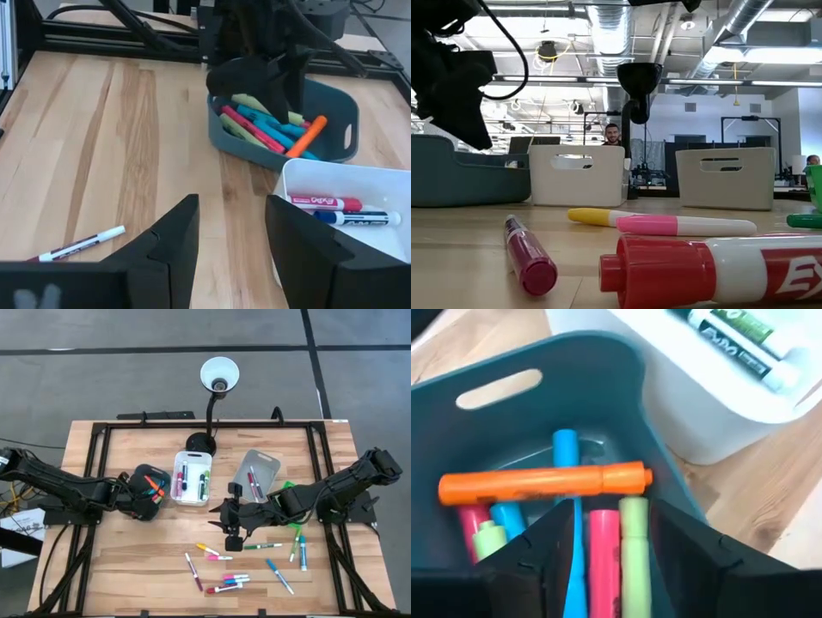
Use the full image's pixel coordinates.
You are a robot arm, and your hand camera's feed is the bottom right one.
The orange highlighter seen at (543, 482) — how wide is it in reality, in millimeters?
16 mm.
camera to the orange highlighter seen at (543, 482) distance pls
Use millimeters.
155 mm.
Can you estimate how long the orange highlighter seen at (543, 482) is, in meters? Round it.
0.12 m.
